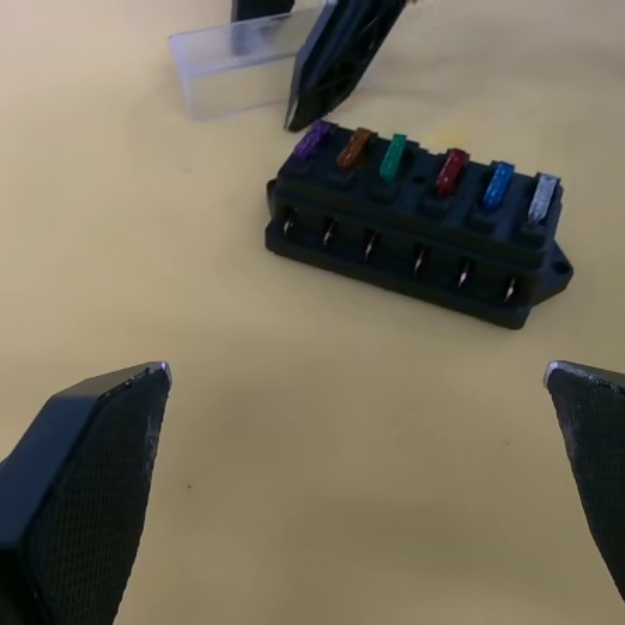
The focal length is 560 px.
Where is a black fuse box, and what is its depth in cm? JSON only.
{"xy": [484, 263], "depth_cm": 16.9}
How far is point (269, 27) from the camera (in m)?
0.254
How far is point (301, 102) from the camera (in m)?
0.230
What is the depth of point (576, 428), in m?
0.092
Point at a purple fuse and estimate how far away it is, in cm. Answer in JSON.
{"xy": [320, 133], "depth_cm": 19.0}
